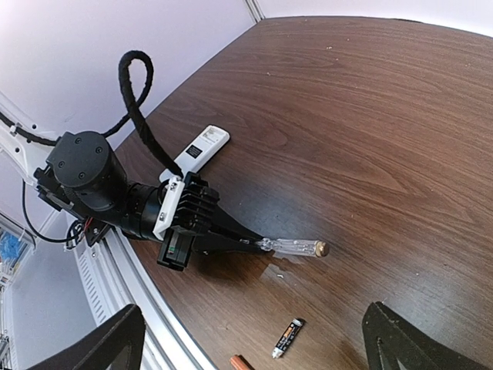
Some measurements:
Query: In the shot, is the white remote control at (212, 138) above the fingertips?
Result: yes
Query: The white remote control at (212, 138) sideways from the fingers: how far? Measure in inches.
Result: left by 2.5 inches
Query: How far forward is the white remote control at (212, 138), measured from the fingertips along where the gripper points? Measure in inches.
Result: 13.8 inches
